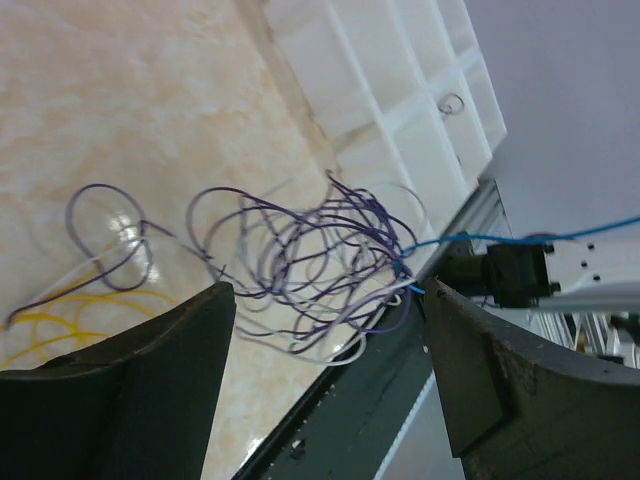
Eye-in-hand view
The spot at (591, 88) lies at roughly 0.64 metres from the camera.
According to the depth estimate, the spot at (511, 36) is 0.67 metres from the camera.
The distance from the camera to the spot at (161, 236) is 0.29 metres.
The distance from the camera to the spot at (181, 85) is 0.31 metres.
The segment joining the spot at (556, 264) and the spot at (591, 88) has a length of 0.37 metres.
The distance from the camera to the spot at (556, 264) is 0.46 metres.
